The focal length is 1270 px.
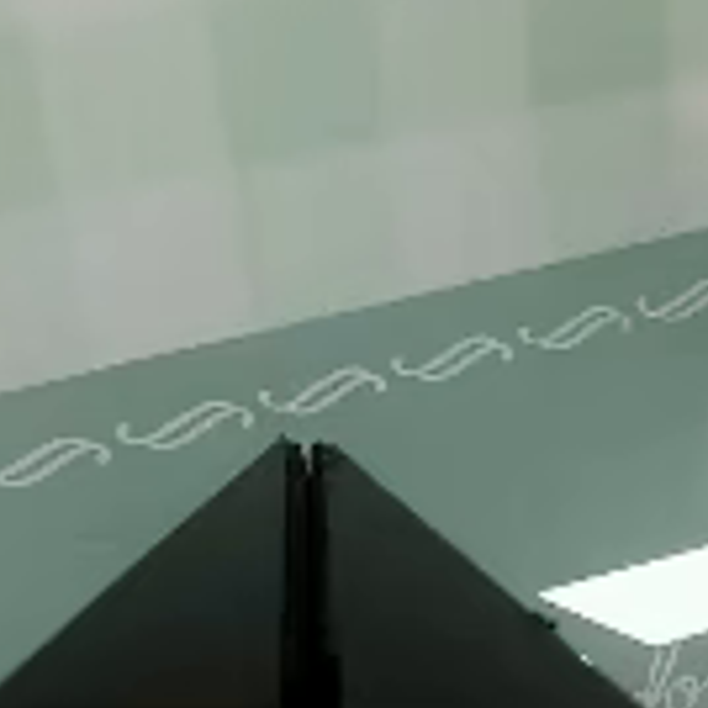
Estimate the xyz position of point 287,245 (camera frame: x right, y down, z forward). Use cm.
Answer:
(-1.5, -2.5, 29.4)

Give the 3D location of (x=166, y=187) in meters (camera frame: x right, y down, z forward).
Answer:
(-0.042, -0.037, 0.281)

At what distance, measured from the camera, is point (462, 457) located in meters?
0.324

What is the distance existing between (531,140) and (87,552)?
0.474 ft

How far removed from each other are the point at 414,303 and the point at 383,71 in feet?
0.186

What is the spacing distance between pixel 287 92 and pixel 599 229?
0.296ft

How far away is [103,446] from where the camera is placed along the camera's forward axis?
29.0 cm

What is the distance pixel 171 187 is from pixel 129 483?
6.9 centimetres

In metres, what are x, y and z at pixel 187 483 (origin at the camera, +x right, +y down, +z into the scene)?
(-0.039, 0.030, 0.300)

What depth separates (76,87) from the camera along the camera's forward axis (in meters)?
0.268

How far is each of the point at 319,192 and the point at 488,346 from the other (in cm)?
6.0

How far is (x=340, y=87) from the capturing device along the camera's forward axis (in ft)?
0.949

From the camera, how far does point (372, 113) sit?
0.294 meters

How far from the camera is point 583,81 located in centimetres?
31.1

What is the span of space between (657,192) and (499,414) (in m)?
0.070

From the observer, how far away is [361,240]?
0.300 m

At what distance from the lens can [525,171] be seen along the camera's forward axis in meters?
0.311

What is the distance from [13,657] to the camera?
0.295m
